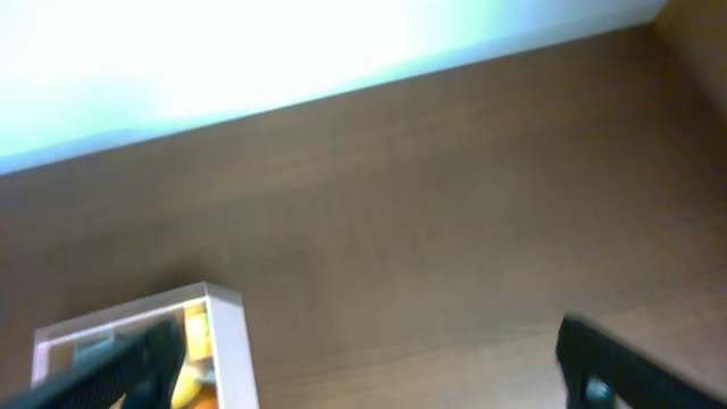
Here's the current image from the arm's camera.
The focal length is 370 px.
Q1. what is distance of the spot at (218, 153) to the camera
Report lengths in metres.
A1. 0.58 metres

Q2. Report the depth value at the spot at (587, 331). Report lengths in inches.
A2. 3 inches

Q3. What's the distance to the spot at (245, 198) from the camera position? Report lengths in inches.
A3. 21 inches

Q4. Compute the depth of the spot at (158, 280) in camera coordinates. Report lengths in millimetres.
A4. 506 millimetres

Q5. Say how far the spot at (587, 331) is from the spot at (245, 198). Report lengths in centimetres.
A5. 51 centimetres

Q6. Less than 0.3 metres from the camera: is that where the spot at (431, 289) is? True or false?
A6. False

